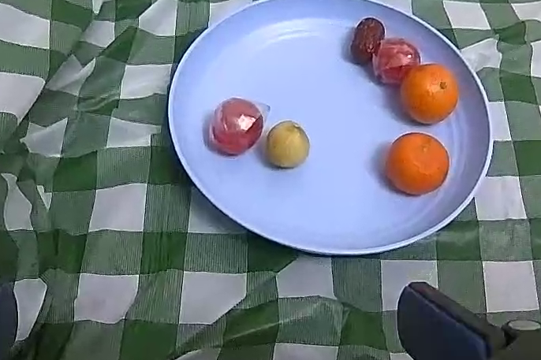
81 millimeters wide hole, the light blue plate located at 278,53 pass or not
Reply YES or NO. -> NO
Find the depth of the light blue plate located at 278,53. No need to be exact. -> 394 millimeters
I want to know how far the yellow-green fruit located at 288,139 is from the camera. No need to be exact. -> 333 millimeters
